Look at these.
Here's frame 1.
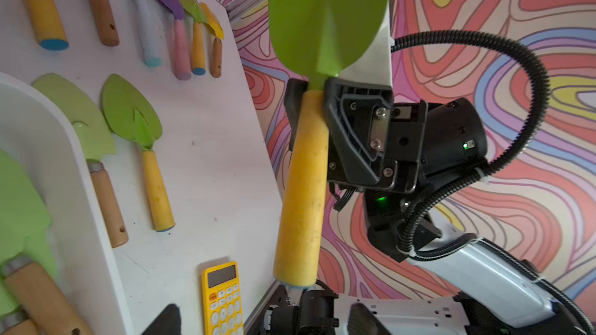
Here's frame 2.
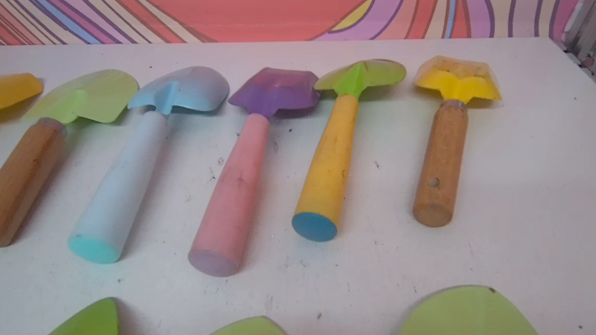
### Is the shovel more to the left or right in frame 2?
Left

